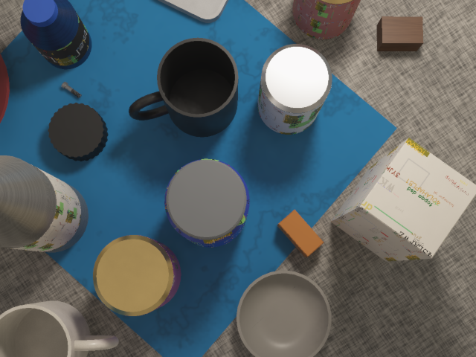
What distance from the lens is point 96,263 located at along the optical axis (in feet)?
2.352

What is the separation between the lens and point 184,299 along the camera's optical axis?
820 mm

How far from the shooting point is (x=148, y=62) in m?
0.850

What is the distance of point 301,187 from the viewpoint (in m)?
0.834

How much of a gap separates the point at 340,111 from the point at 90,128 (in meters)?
0.266

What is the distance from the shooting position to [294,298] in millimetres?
817

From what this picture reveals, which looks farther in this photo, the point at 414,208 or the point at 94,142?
the point at 94,142

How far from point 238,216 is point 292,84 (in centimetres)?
13.3

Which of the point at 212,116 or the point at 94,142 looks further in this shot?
the point at 94,142

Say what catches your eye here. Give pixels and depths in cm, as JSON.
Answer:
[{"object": "bottle", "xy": [56, 32], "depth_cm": 75.2}]

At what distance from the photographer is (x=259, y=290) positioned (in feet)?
2.660

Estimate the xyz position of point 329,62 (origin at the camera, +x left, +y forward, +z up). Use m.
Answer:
(-0.100, 0.852, 0.126)

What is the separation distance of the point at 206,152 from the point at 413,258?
258 mm

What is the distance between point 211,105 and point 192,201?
0.172 meters

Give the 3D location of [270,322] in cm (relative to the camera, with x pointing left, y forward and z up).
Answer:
(-3.4, 81.3, -15.0)

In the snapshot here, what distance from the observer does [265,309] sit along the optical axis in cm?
81.5

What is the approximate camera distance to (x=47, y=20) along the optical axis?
729 mm

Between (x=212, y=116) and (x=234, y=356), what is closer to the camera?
(x=212, y=116)
